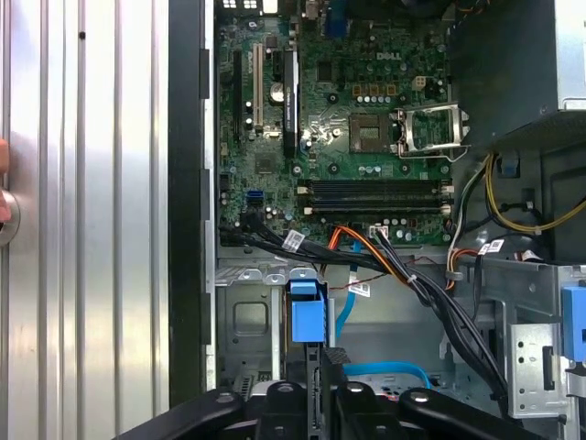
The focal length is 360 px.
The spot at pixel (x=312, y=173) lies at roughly 38 centimetres from the camera.
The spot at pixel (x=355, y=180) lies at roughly 37 centimetres from the camera.
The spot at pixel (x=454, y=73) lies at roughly 39 centimetres from the camera.
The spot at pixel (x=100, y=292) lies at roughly 38 centimetres from the camera.
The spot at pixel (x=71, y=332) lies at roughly 38 centimetres from the camera.
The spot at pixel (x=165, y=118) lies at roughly 39 centimetres from the camera.
